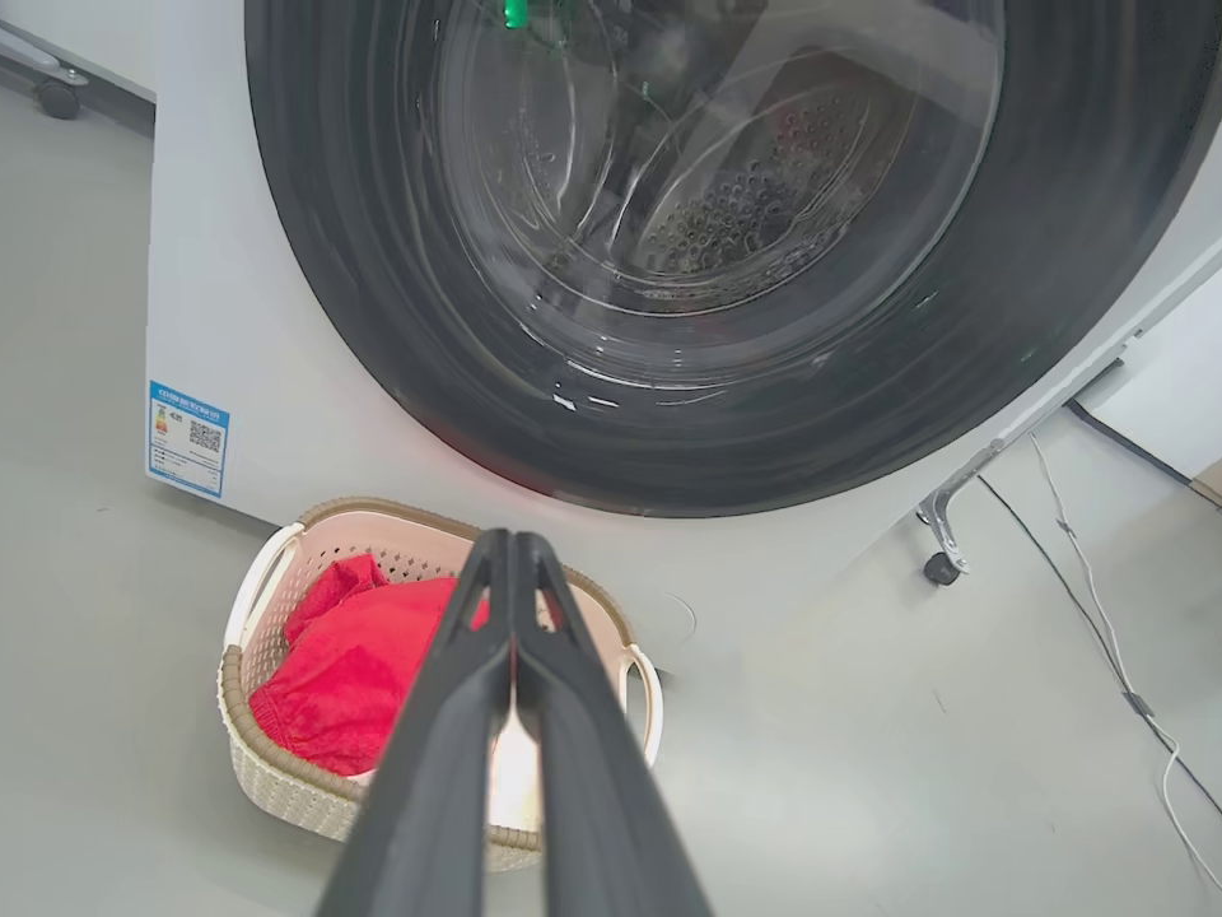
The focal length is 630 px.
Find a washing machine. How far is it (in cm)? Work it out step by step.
Position in the image: (513, 339)
Endpoints: (148, 335), (1127, 335)
Size in the image = 1127 − 148 = 979 px
Real size ≈ 63.4 cm
Depth = focal length × real size / size in the image = 630 × 63.4 / 979 = 40.8 cm
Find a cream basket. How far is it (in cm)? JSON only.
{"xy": [416, 543], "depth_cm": 49.1}
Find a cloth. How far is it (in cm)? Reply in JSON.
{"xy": [360, 628], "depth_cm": 41.9}
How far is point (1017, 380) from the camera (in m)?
0.346
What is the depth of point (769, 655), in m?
0.833
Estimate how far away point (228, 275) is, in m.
0.414
